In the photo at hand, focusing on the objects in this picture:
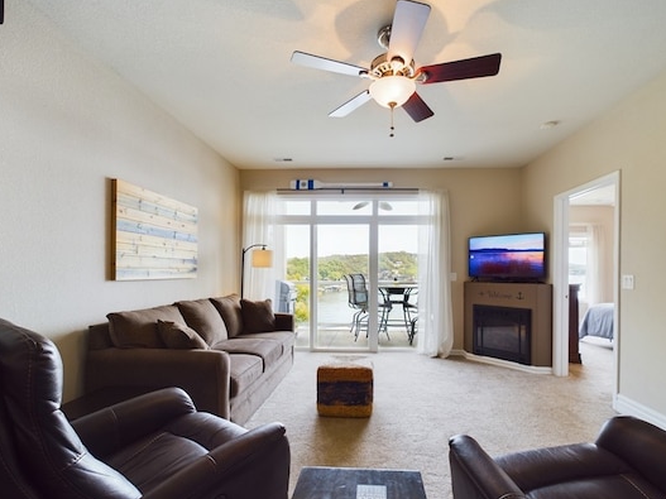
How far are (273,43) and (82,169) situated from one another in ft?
5.01

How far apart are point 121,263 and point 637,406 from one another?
4.27 m

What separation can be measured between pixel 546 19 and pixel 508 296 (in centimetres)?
311

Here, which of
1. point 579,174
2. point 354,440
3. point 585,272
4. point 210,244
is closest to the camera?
point 354,440

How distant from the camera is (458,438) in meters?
1.19

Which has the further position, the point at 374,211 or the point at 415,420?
the point at 374,211

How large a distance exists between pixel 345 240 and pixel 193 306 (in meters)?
2.41

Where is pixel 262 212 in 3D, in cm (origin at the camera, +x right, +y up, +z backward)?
(-101, 53, -494)

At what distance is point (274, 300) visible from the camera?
192 inches

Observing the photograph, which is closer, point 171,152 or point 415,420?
point 415,420

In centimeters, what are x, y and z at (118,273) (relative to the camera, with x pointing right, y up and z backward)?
(-161, -19, -261)

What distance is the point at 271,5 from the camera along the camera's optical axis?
188cm

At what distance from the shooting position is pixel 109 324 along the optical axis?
240cm

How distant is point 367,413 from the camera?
104 inches

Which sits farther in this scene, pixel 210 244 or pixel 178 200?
pixel 210 244

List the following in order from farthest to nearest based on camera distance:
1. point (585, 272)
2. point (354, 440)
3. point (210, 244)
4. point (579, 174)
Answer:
point (585, 272) > point (210, 244) > point (579, 174) > point (354, 440)

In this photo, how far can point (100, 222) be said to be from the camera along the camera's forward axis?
2502mm

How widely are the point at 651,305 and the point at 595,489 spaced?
2.04 metres

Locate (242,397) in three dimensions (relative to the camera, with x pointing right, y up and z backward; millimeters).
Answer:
(-663, -1105, -2457)

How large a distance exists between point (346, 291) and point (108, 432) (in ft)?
12.2

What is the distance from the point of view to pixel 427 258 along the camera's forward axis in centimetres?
463

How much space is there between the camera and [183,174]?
3.57 meters

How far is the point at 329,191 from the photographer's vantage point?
489cm
